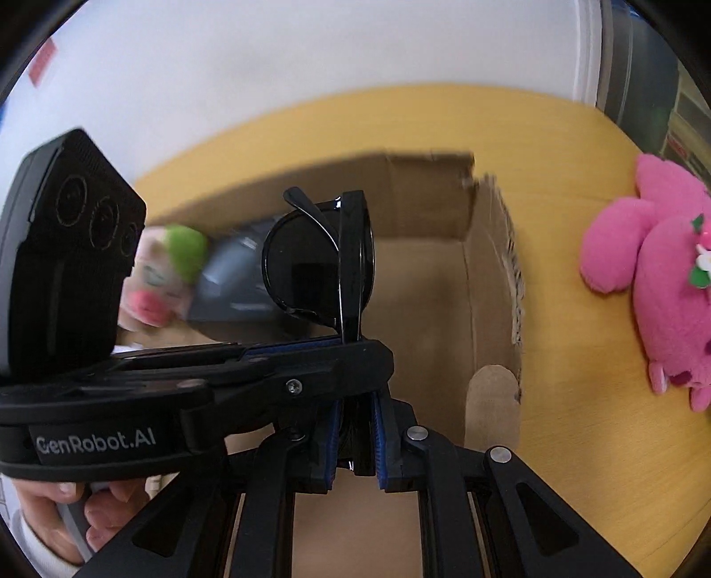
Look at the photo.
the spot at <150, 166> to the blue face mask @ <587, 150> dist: Not in frame.
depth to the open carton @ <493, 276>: 132 millimeters.
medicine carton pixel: Not in view.
